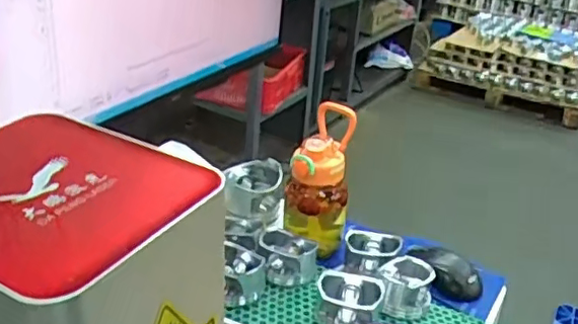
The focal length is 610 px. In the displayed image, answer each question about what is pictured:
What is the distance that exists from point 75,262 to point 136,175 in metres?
0.054

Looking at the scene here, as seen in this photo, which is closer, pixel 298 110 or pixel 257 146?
pixel 257 146

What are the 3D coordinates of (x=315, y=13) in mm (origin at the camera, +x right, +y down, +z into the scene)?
(106, -587, 2409)

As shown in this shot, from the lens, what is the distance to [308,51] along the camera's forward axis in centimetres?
266.6

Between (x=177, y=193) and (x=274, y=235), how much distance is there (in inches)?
22.28

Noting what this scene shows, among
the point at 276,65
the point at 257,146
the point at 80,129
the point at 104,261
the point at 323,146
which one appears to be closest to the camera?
the point at 104,261

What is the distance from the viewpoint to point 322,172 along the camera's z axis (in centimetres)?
81.0

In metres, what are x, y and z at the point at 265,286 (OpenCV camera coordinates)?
(-0.030, 0.155, 0.762)

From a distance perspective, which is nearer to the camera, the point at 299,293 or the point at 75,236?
the point at 75,236

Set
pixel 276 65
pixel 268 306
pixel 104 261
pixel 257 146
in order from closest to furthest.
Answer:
pixel 104 261, pixel 268 306, pixel 257 146, pixel 276 65

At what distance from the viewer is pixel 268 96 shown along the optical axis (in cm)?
236.0

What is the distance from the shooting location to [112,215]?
238 mm

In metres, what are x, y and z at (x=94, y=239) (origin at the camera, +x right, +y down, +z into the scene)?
(-0.072, 0.029, 0.226)

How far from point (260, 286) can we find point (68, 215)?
0.545m

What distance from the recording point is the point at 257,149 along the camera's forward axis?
2.270 meters

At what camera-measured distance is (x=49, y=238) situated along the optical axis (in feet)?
0.726

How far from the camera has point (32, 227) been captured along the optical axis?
22.6cm

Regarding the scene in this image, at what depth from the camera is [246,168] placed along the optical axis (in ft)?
3.145

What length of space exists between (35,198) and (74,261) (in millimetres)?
42

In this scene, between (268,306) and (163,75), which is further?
(163,75)

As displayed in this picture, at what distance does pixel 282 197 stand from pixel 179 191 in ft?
2.173

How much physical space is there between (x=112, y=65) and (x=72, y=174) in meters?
1.283

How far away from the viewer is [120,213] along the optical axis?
9.42 inches
